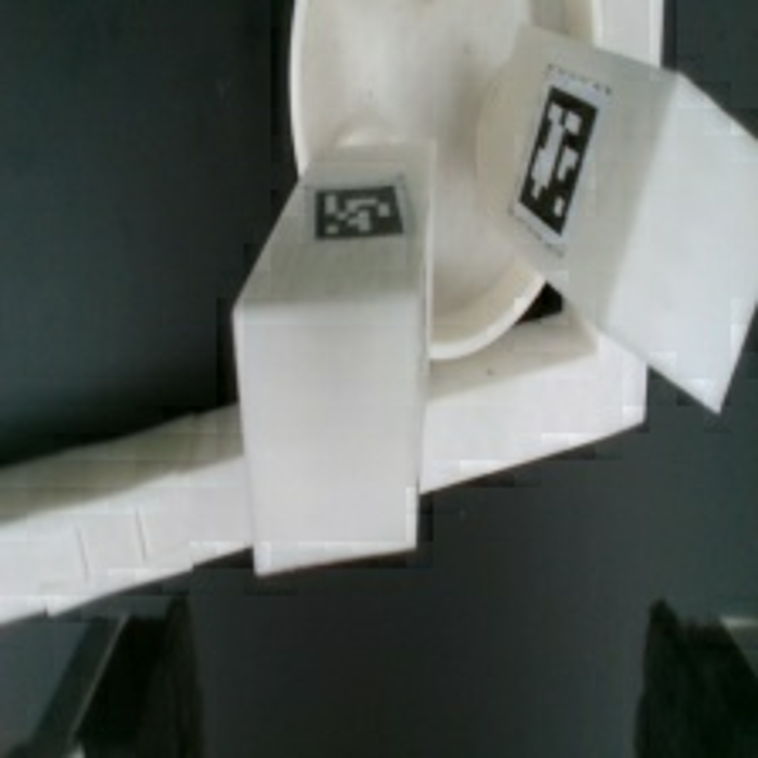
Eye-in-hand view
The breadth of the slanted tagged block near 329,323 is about 3.6 cm.
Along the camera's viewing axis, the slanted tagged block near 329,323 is 10.1 cm out.
